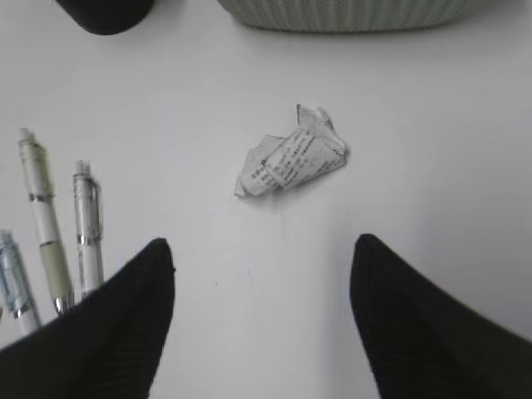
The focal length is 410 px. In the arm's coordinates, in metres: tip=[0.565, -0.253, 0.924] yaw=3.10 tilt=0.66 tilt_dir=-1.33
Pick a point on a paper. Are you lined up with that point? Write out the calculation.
Paper: pixel (292, 162)
Going straight down, the gripper lands at: (305, 268)
Offset right in the picture ≈ -0.003 m
Offset up in the picture ≈ 0.060 m
Picture right, in the arm's axes = (cos(yaw), sin(yaw)) = (cos(3.10), sin(3.10)) = (-0.999, 0.042)
Picture up, in the arm's axes = (-sin(yaw), cos(yaw)) = (-0.042, -0.999)
Move = offset right × picture right + offset up × picture up = -0.003 × (-0.999, 0.042) + 0.060 × (-0.042, -0.999) = (0.000, -0.060) m
Target = tip + move = (0.565, -0.253) + (0.000, -0.060) = (0.565, -0.313) m
Distance to move = √(0.000² + (-0.060)²) = 0.060 m
Lined up (within 0.02 m)? 0.060 ≥ 0.02, so no
